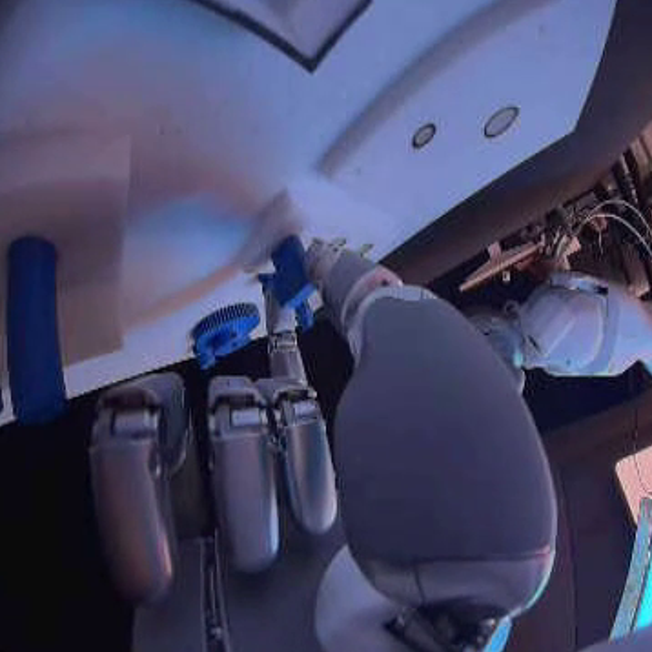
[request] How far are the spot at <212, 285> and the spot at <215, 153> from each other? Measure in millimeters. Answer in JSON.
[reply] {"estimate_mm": 88}
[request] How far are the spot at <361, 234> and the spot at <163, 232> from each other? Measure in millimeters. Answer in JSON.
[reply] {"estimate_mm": 123}
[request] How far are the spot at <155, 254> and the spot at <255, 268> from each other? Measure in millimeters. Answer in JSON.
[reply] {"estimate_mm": 58}
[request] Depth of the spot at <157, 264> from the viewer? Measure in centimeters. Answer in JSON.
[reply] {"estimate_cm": 10}
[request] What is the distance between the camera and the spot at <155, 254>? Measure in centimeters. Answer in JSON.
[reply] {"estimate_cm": 10}
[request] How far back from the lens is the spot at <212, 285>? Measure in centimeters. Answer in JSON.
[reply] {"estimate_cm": 15}
